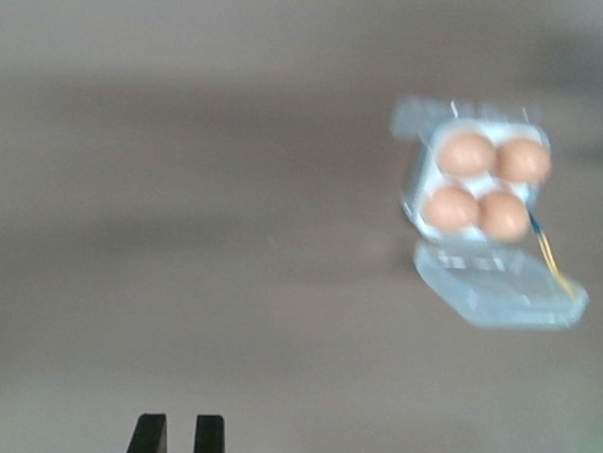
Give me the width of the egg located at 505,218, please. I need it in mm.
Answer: 40 mm.
